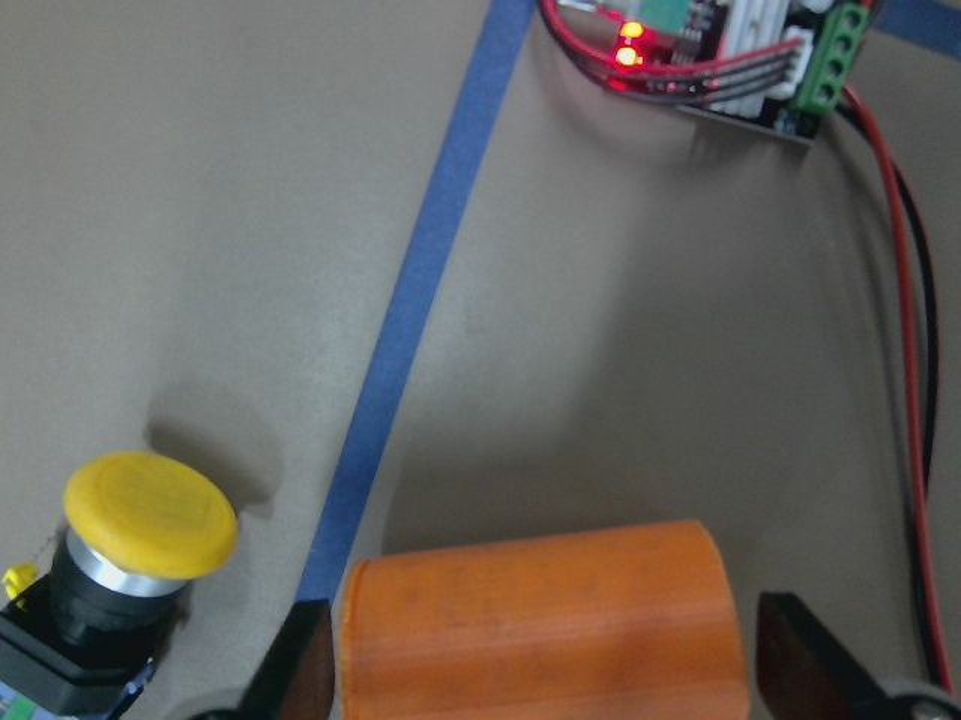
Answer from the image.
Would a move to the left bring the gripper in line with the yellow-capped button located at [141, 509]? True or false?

true

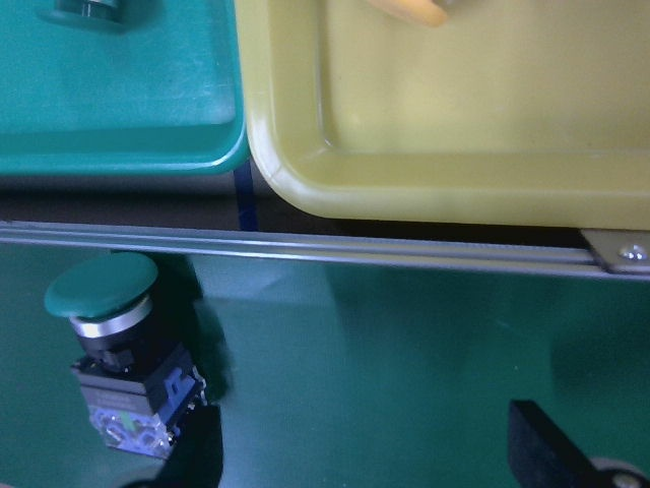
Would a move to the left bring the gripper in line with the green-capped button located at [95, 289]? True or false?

true

